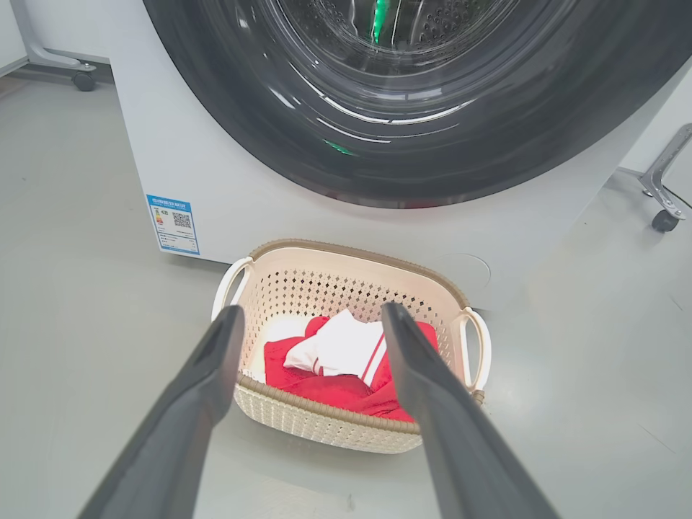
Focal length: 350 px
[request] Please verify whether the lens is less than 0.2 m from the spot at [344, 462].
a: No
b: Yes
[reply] a
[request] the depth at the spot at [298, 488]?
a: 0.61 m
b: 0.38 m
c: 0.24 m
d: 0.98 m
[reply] b
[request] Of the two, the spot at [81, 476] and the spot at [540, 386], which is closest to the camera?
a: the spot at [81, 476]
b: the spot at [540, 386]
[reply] a
